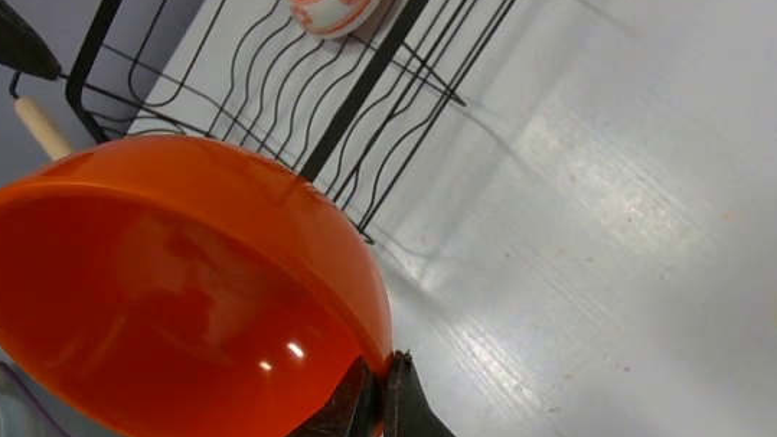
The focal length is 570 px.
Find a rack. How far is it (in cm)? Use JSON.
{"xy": [346, 108], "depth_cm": 34.8}
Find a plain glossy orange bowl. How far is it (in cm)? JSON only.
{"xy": [173, 281], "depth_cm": 18.7}
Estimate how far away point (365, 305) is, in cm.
13.3
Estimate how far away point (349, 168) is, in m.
0.533
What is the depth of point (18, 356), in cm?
16.1
